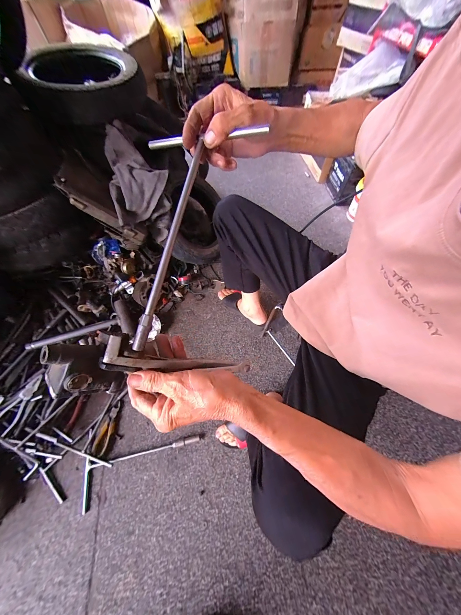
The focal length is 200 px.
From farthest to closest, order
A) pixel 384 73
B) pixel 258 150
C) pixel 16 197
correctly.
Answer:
pixel 384 73 > pixel 16 197 > pixel 258 150

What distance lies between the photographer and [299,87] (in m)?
1.749

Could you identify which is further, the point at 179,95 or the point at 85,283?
the point at 179,95

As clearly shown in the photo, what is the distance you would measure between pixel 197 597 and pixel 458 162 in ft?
2.873

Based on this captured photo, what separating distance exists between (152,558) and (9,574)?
1.121ft

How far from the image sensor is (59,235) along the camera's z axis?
661 millimetres

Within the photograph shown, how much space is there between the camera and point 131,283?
776 millimetres

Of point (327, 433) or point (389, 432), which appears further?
point (389, 432)

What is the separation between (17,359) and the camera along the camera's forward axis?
661 mm

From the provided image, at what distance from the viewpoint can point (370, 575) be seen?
48.4 centimetres

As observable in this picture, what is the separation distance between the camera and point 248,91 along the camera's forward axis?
5.506 ft

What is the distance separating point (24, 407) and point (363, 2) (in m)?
2.384

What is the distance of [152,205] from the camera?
648 mm

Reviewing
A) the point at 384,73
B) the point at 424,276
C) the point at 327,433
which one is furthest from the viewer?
the point at 384,73

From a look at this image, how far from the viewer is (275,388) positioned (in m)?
0.685

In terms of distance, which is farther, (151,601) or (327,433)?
(151,601)

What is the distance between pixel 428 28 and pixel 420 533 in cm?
153.5

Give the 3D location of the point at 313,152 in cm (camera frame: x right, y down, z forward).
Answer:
(13.9, -25.8, 33.7)

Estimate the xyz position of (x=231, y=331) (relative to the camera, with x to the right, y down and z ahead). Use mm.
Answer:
(3, 95, 786)

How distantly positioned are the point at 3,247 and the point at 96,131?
0.459 m

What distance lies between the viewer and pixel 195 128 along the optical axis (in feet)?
0.841

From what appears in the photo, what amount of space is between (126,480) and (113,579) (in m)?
0.184

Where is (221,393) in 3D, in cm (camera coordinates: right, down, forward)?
(-0.9, 8.6, 20.1)
